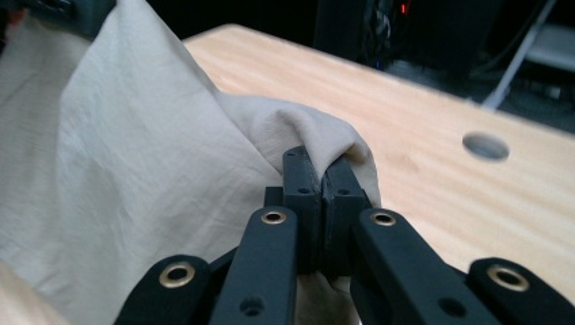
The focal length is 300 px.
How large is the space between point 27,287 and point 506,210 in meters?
0.421

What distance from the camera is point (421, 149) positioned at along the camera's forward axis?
34.6cm

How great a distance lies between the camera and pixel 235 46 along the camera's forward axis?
0.569 m

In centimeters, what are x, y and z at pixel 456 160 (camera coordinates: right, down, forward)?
(19.1, -0.2, 33.1)

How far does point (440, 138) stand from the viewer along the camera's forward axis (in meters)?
0.359

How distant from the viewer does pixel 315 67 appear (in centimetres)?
50.2

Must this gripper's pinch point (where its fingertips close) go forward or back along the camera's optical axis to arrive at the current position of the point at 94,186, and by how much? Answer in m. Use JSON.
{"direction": "forward", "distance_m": 0.032}

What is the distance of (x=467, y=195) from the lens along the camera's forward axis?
0.295 m

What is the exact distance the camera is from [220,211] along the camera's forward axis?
4.47 inches

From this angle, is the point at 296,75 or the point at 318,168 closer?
the point at 318,168

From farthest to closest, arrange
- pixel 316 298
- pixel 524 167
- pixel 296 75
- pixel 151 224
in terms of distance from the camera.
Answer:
pixel 296 75, pixel 524 167, pixel 151 224, pixel 316 298

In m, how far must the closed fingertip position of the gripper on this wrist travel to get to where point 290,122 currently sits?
0.026

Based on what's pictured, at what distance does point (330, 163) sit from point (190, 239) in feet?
0.199

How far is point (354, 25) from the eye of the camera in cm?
144.9

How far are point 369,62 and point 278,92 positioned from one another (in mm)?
1492

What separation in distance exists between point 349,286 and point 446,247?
213 millimetres

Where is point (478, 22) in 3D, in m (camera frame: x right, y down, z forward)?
(0.874, -0.641, 1.338)

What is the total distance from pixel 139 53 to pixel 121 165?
0.058 meters

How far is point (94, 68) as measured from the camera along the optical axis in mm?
162

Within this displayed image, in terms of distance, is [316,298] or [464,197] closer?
[316,298]

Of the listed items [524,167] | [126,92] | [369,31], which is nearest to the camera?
[126,92]

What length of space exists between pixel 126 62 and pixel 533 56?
184.0cm

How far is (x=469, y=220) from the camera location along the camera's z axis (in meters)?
0.273

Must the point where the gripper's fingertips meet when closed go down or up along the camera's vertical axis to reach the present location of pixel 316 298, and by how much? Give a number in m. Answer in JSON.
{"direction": "down", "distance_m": 0.031}

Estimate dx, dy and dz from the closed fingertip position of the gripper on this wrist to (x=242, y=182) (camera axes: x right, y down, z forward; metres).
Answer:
(-0.026, 0.001, 0.001)

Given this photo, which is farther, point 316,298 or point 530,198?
point 530,198

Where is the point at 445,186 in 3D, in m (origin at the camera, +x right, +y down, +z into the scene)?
(0.164, 0.025, 0.304)
